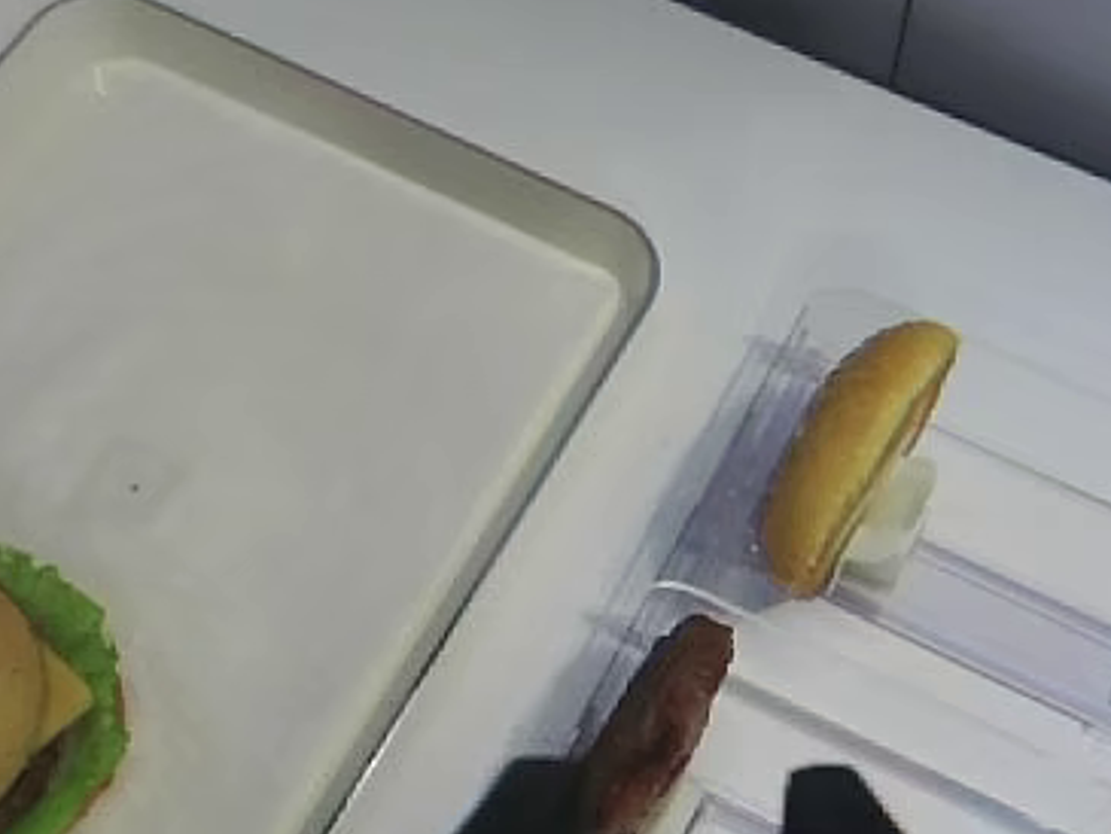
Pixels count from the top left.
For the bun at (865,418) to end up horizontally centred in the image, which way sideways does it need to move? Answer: Left.
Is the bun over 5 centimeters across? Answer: No.
